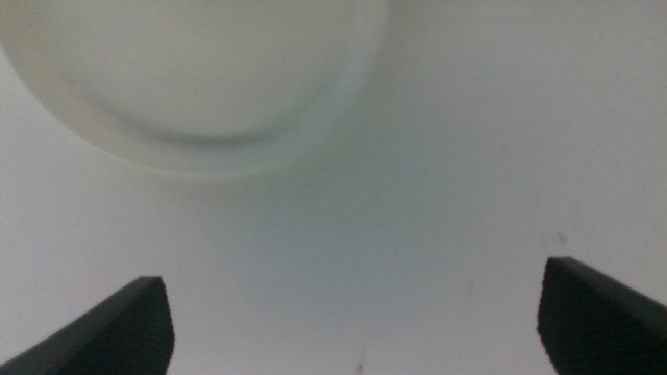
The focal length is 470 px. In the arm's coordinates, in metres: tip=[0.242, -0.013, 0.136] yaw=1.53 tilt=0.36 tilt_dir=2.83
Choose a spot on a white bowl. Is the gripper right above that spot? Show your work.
White bowl: at (202, 86)
Going straight down, the gripper lands at: (320, 236)
Error right in the picture ≈ -0.056 m
Error up in the picture ≈ 0.079 m
Picture right, in the arm's axes = (cos(yaw), sin(yaw)) = (cos(1.53), sin(1.53)) = (0.041, 0.999)
Picture up, in the arm's axes = (-sin(yaw), cos(yaw)) = (-0.999, 0.041)
Move = error right · picture right + error up · picture up = -0.056 · (0.041, 0.999) + 0.079 · (-0.999, 0.041) = (-0.081, -0.053) m
Target = tip + move = (0.242, -0.013) + (-0.081, -0.053) = (0.161, -0.066) m
Length of the move = √((-0.081)² + (-0.053)²) = 0.097 m
Lined up (within 0.02 m)? 0.097 ≥ 0.02, so no
